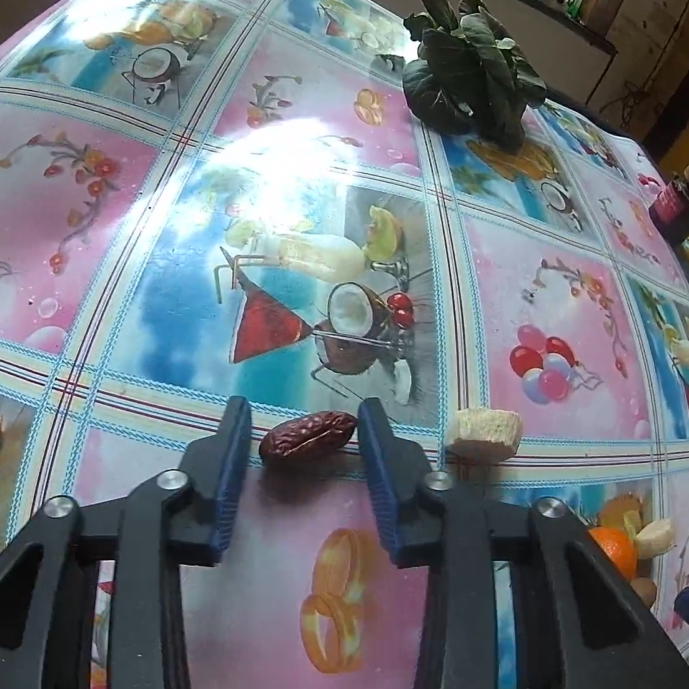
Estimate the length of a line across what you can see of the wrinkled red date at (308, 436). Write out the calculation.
Actual span: about 1.4 cm
Opposite edges: (302, 416), (315, 460)
Span in the image = sqrt((315 - 302)^2 + (460 - 416)^2) = 46 px
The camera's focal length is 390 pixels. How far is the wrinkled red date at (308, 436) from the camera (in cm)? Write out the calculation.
Depth = focal length * actual span / span in the image = 390 * 1.4 / 46 = 11.9 cm
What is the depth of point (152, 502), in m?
0.070
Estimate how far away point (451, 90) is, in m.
0.239
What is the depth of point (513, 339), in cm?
16.1
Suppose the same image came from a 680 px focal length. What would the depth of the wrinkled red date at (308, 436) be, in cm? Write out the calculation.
Depth = focal length * actual span / span in the image = 680 * 1.4 / 46 = 20.7 cm
